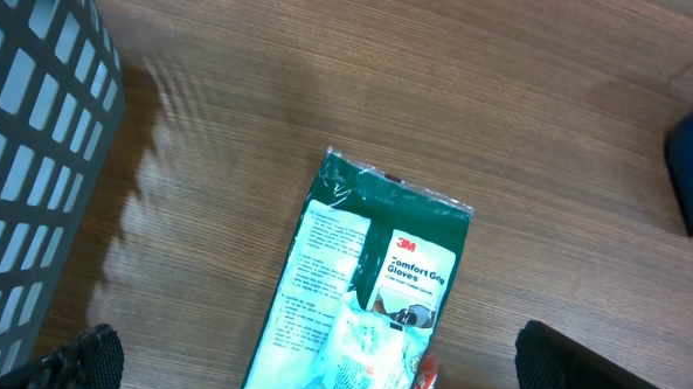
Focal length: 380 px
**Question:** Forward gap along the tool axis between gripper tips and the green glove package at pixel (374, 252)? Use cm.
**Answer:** 18.4 centimetres.

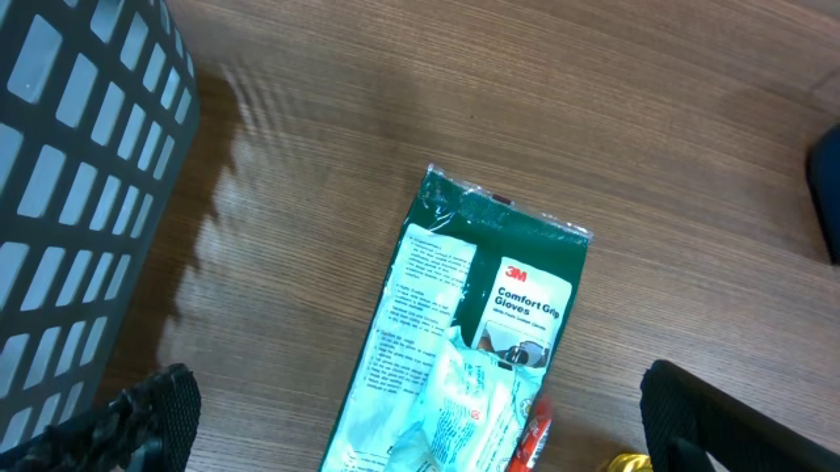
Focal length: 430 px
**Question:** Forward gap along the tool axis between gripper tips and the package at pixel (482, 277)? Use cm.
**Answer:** 18.6 centimetres.

